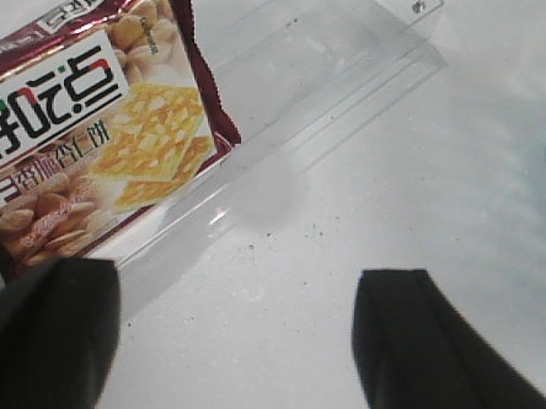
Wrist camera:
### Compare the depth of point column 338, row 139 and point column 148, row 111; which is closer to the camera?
Between point column 338, row 139 and point column 148, row 111, the one closer to the camera is point column 148, row 111.

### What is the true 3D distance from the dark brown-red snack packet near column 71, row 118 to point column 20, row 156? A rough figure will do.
The vector from the dark brown-red snack packet near column 71, row 118 to point column 20, row 156 has a length of 1 in.

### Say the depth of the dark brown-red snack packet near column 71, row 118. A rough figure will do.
The dark brown-red snack packet near column 71, row 118 sits 10 in from the camera.

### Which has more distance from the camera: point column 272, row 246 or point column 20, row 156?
When point column 20, row 156 and point column 272, row 246 are compared by camera distance, the farther is point column 272, row 246.

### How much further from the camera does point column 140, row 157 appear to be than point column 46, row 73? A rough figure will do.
Taking point column 46, row 73 as the reference, point column 140, row 157 is farther away by 2 in.

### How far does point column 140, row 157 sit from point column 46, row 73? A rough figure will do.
distance from point column 46, row 73 to point column 140, row 157 is roughly 3 in

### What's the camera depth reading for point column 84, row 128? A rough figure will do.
The estimated depth of point column 84, row 128 from the camera is 11 in.

